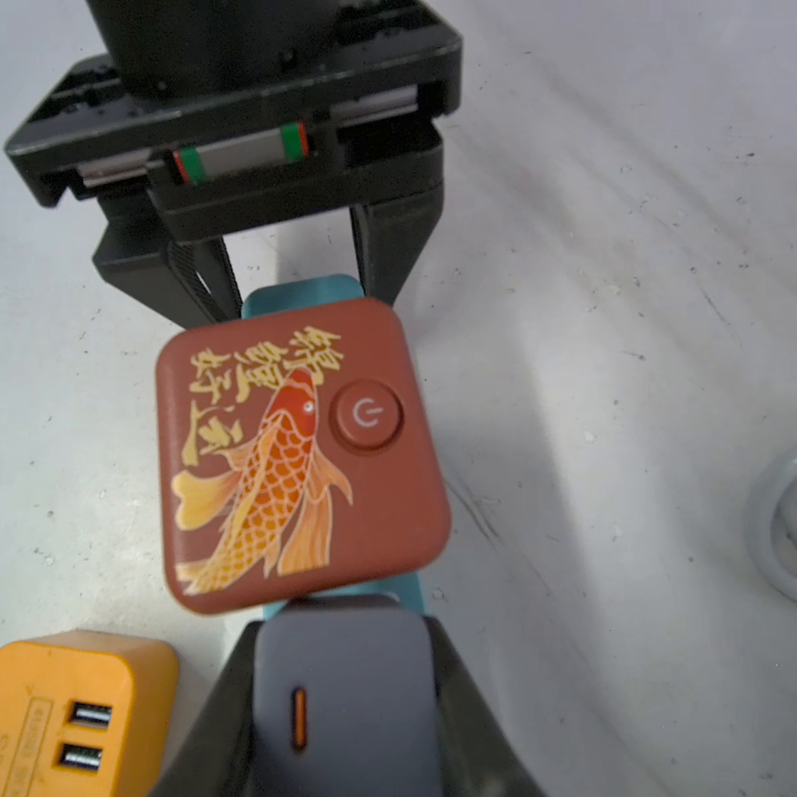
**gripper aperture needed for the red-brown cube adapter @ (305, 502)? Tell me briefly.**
Looks like 2.1 in.

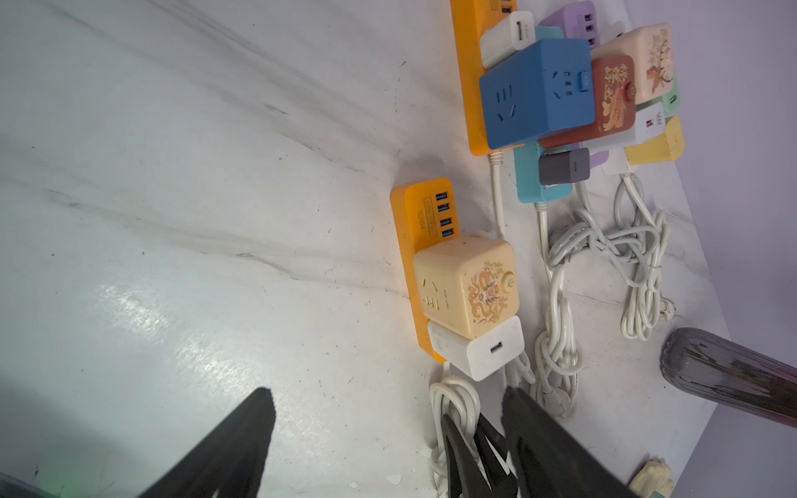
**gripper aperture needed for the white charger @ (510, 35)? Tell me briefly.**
Looks like 1.1 in.

